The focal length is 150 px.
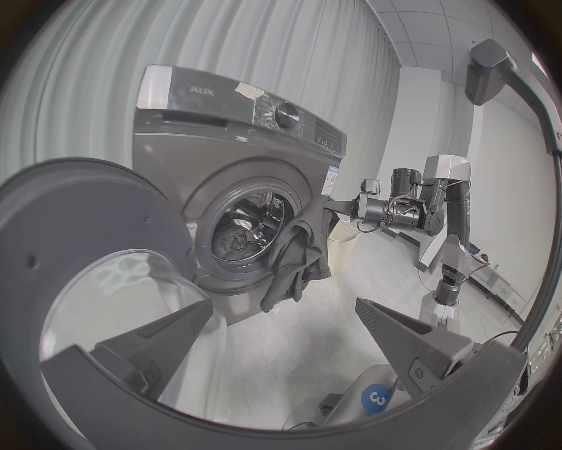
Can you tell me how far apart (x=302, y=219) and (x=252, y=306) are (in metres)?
0.53

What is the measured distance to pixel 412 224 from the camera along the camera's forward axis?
0.886 ft

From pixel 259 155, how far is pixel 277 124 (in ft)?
0.28

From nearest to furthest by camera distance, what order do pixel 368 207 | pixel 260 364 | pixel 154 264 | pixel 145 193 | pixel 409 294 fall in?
pixel 145 193, pixel 154 264, pixel 368 207, pixel 260 364, pixel 409 294

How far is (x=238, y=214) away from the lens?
2.403ft

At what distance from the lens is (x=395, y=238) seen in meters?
2.23

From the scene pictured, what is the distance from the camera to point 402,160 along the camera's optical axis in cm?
180.4

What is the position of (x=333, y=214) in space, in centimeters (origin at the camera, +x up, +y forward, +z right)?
(2.3, 34.3, 12.3)

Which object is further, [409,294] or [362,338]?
[409,294]

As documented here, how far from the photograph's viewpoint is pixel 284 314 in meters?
0.73

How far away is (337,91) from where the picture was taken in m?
0.96

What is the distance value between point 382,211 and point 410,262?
198.7 cm

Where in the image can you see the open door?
(76, 235)

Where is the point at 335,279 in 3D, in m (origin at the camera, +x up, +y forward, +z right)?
(-0.412, 1.059, 0.410)

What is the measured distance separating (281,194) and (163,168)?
0.30m

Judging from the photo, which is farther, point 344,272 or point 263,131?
point 344,272

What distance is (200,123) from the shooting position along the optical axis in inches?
9.01

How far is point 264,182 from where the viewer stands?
39.0cm
